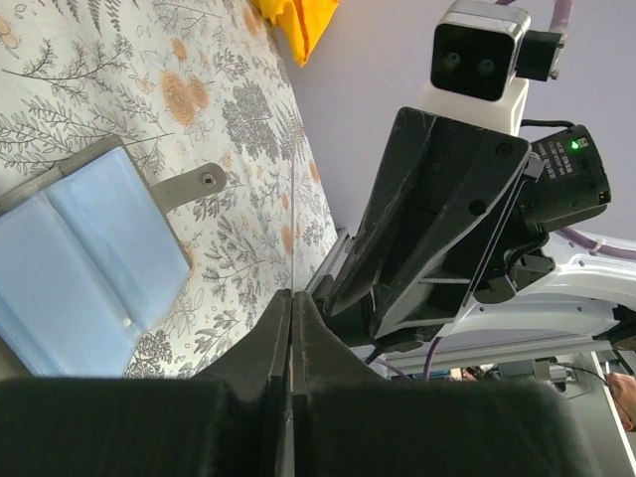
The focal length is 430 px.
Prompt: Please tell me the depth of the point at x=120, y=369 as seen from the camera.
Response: 0.213 m

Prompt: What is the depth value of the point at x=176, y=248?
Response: 0.281 m

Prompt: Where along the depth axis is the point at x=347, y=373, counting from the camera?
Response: 0.077 m

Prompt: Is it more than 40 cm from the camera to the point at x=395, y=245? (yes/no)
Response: no

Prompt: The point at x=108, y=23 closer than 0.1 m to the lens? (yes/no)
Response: no

